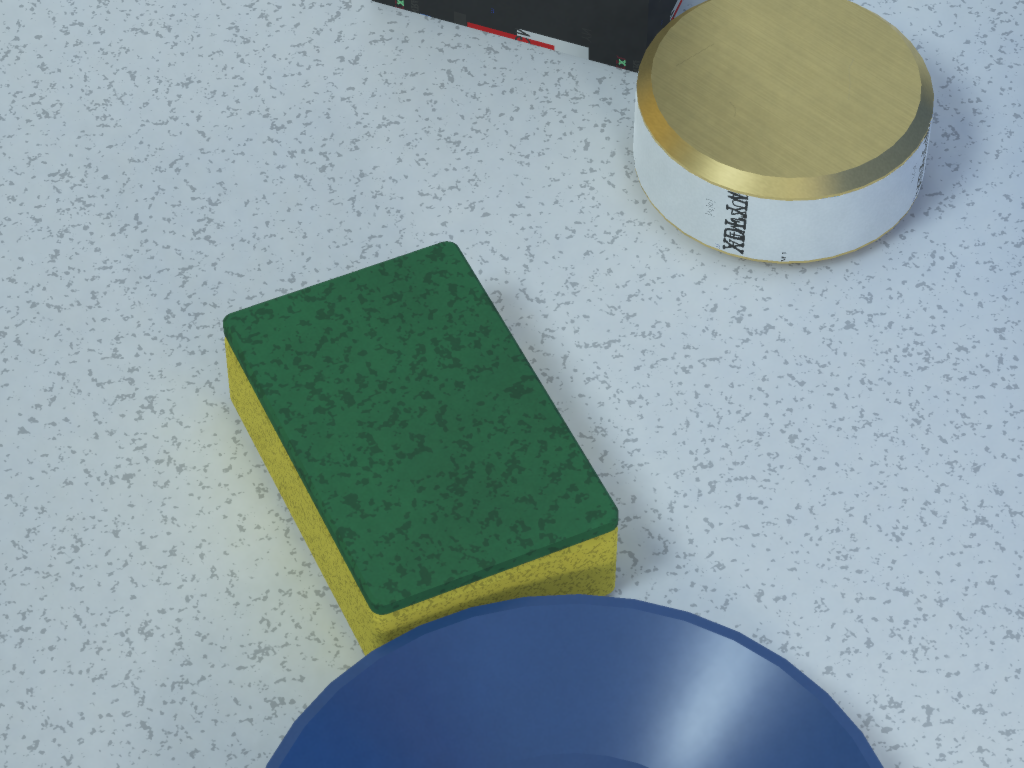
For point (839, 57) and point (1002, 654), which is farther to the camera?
point (839, 57)

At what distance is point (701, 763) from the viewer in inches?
31.17

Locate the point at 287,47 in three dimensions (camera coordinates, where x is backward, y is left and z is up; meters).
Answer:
(-0.964, 0.068, 0.102)

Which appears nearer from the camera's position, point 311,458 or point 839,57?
point 311,458

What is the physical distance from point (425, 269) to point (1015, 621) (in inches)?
7.21

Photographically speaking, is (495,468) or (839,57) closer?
(495,468)

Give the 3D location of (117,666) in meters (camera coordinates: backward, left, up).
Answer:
(-0.818, 0.101, -0.073)

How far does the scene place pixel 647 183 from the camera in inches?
36.02

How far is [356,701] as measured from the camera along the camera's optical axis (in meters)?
0.787

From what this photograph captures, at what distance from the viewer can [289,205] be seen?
3.025ft

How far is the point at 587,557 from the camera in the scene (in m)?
0.814

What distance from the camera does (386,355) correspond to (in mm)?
841

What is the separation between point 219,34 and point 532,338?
0.505ft

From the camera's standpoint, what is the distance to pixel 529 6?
95.2 cm

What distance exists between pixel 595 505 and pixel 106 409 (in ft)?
0.489

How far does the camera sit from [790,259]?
0.902 metres

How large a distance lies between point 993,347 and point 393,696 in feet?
0.689
